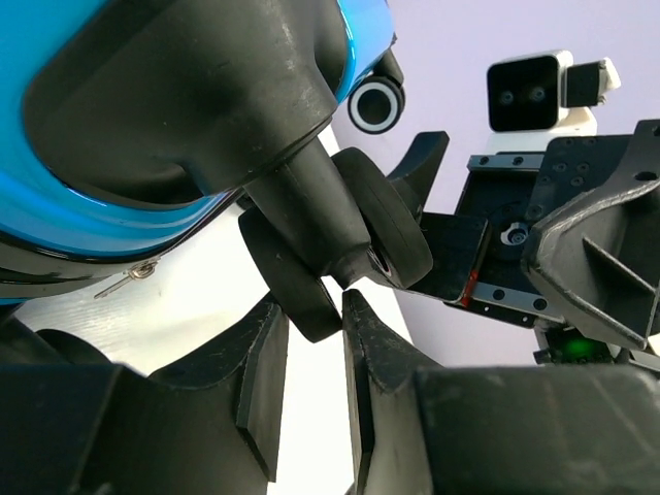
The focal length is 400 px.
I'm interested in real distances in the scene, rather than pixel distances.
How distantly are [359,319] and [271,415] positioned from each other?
34mm

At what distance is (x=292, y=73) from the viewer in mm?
101

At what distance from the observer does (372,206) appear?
0.138 meters

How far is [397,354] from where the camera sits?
0.085m

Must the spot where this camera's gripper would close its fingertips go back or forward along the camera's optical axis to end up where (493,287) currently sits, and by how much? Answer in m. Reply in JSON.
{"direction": "forward", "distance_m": 0.056}

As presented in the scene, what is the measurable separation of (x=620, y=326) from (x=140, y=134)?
0.163 meters

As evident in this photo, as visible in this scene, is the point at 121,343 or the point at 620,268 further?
the point at 121,343

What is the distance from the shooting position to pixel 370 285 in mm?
693

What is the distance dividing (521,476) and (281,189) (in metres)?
0.097

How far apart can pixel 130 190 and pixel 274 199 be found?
1.69 inches

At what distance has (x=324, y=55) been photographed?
0.128 m

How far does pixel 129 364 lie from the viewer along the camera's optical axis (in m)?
0.279

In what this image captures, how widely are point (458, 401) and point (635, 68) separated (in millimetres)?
813

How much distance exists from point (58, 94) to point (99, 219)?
1.72 inches

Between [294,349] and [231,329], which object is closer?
[231,329]

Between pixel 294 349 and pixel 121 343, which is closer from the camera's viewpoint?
pixel 121 343

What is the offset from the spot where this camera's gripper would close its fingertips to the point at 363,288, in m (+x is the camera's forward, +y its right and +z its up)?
(0.514, 0.056, -0.041)

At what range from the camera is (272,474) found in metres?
0.108

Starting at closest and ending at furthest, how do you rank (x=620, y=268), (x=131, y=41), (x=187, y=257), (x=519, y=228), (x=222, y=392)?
(x=222, y=392), (x=131, y=41), (x=620, y=268), (x=519, y=228), (x=187, y=257)

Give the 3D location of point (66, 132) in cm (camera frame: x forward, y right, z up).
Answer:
(9.6, -6.4, 2.9)

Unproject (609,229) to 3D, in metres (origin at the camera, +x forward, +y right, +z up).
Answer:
(0.154, 0.107, 0.009)

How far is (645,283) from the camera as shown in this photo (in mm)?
145

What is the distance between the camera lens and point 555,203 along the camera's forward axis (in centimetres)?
19.4

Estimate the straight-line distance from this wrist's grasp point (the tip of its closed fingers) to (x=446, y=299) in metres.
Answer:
0.090

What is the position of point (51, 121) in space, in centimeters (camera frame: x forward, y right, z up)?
(9.4, -6.6, 3.1)

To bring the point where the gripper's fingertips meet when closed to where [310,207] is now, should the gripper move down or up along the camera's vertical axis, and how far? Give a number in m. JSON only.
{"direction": "up", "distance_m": 0.030}

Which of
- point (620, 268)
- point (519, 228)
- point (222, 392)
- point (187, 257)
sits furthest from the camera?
point (187, 257)
